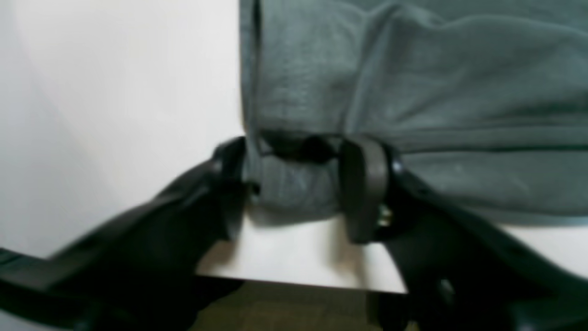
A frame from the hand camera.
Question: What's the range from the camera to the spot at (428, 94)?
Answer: 10.4 centimeters

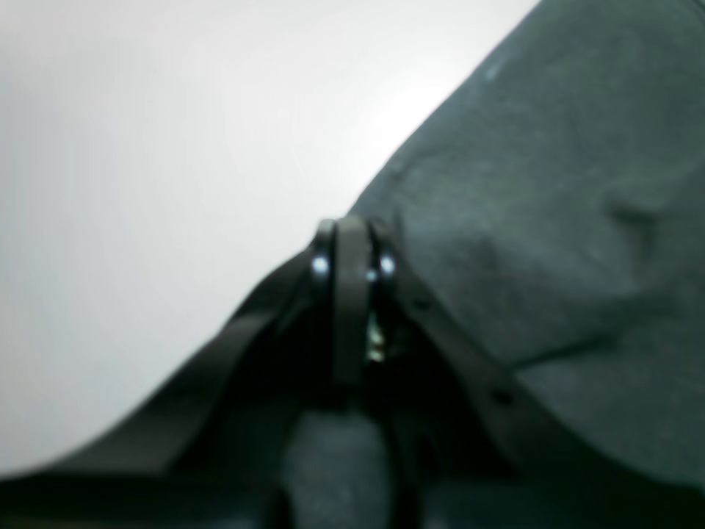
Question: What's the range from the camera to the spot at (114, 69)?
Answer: 14.7 centimeters

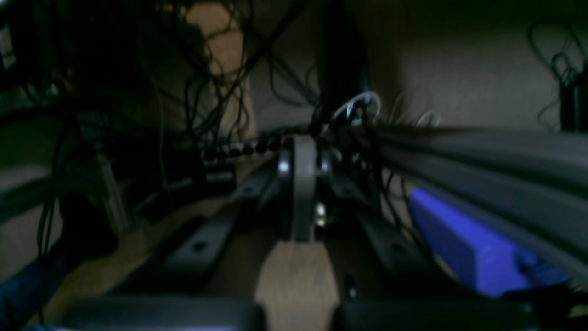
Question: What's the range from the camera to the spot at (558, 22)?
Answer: 47.8 centimeters

